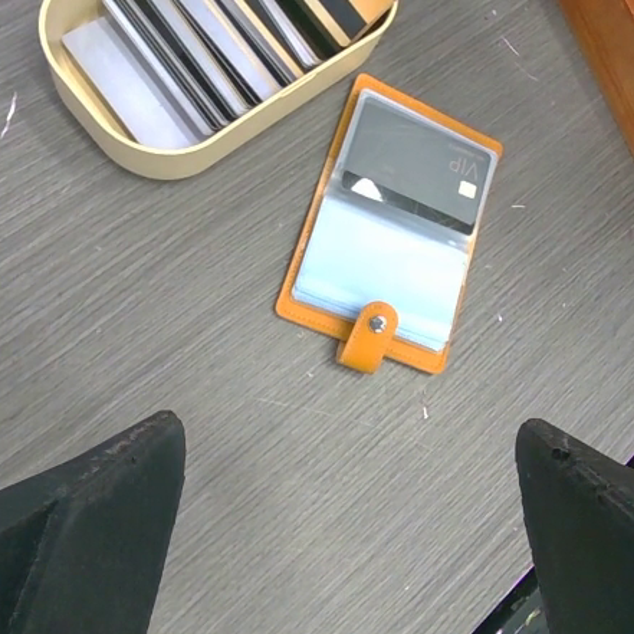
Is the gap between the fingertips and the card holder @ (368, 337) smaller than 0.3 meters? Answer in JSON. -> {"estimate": true}
